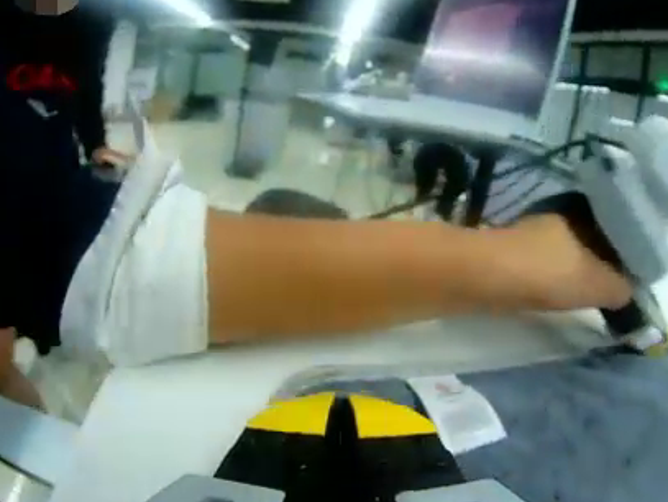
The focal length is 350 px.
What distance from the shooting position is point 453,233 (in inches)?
6.24

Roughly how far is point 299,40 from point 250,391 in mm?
4490

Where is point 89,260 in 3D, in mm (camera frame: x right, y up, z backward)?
(-105, -5, -123)

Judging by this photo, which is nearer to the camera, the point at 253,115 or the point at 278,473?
the point at 278,473

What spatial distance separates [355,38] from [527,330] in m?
4.465

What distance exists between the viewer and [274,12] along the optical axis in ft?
11.664

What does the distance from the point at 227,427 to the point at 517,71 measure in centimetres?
49.3

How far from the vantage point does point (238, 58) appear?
368.6cm

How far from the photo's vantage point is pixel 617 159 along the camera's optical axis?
0.138m

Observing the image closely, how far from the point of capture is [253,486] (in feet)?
0.203

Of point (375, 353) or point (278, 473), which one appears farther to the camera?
point (375, 353)

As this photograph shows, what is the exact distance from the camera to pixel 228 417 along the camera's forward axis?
13.4 cm

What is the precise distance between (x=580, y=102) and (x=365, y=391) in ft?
15.119

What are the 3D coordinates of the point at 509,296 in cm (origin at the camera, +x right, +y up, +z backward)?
(8.9, -2.3, -16.0)

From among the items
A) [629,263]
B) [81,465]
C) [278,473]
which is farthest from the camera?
[629,263]

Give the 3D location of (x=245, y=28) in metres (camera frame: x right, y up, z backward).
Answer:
(-1.098, 2.749, -3.584)

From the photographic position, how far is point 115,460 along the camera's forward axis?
98 millimetres

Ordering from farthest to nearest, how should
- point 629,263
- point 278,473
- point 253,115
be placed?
point 253,115 > point 629,263 > point 278,473

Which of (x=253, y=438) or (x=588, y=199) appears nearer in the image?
(x=253, y=438)

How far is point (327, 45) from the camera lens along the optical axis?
12.386 feet

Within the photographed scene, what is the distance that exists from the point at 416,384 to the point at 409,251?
0.072 m

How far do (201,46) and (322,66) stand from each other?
1.552 meters

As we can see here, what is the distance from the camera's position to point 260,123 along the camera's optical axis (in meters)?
3.586
